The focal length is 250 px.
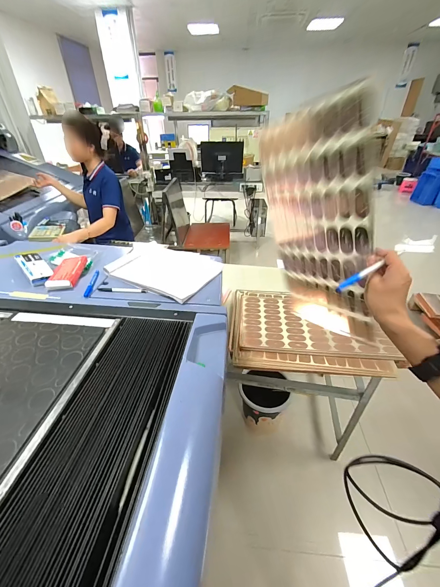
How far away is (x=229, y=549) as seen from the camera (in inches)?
42.25

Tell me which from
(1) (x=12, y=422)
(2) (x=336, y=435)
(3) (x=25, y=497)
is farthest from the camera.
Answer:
(2) (x=336, y=435)

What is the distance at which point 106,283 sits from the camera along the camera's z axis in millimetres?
762

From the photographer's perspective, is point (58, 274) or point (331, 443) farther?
point (331, 443)

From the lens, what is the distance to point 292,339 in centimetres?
79.7

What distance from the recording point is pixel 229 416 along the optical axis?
1.38 m

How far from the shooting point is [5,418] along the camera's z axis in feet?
1.38

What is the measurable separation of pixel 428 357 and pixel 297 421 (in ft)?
3.60

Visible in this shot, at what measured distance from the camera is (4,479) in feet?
1.14

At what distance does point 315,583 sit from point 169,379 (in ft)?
3.58

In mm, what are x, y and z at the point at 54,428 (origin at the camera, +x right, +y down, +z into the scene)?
(-264, 216, 406)

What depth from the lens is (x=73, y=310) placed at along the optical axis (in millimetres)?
655

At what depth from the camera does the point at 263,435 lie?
1286 millimetres

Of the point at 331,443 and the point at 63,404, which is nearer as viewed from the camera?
the point at 63,404

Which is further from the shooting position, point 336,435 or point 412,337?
point 336,435

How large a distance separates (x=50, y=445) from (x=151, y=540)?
0.20 metres

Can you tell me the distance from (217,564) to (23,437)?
1127 millimetres

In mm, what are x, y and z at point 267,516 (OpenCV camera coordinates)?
(210, 975, 1108)

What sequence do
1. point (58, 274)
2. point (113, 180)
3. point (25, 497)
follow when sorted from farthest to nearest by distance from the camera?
point (113, 180) > point (58, 274) > point (25, 497)

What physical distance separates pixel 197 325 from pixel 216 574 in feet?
3.74

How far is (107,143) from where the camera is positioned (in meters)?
1.66

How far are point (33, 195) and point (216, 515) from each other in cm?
236.7

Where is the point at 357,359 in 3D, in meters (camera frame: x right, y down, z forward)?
(0.405, 0.196, 0.746)
